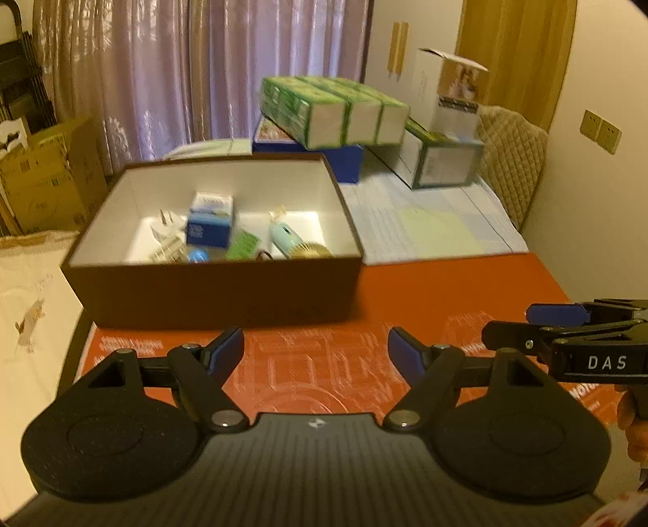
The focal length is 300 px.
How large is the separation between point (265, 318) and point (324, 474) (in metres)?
0.311

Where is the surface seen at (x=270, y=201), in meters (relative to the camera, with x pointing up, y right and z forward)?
(0.098, -0.081, 0.518)

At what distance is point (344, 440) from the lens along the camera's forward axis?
53mm

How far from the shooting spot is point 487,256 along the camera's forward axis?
50.6 cm

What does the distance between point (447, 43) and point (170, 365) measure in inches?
38.41

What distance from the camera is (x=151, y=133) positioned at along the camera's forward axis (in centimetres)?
141.3

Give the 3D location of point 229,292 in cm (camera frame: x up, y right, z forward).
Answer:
(-3.6, -9.1, 30.6)

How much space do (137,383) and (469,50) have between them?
0.964m

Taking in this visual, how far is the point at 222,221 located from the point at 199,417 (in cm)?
37.2

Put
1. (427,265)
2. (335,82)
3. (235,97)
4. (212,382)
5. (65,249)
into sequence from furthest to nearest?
1. (235,97)
2. (65,249)
3. (335,82)
4. (427,265)
5. (212,382)

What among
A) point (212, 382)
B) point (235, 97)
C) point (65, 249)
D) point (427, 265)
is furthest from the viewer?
point (235, 97)

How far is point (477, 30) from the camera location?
0.580 meters

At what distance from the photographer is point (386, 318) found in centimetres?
39.2

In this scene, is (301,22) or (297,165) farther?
(301,22)

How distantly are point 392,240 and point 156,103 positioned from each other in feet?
4.910

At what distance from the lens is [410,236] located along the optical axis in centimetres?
52.5

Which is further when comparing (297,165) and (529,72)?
(529,72)

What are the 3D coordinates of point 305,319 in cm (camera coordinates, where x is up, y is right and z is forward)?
(-7.5, -1.4, 36.0)

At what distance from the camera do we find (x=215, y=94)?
52.26 inches

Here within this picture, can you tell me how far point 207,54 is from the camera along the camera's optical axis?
1.152 metres

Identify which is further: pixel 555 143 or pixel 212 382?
pixel 555 143

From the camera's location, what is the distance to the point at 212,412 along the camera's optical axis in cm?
6.2

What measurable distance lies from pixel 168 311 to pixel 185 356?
26.1cm
